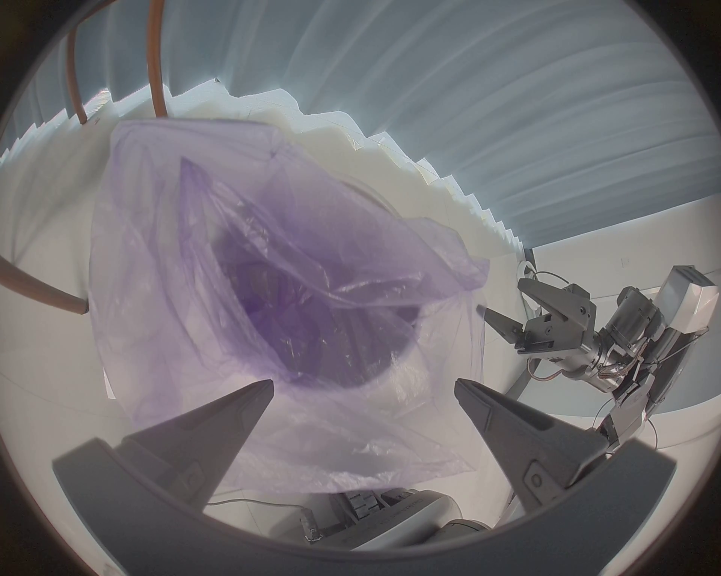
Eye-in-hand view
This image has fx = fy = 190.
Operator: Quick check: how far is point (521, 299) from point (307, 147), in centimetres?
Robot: Around 160.0 cm, point to point.
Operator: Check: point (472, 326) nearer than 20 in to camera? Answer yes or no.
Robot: No.
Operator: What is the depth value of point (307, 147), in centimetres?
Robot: 45.9 cm, roughly.
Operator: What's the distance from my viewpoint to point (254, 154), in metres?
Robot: 0.367 m, roughly.
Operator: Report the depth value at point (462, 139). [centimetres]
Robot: Somewhere near 51.8 cm.
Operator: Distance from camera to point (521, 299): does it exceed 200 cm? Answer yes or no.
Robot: No.
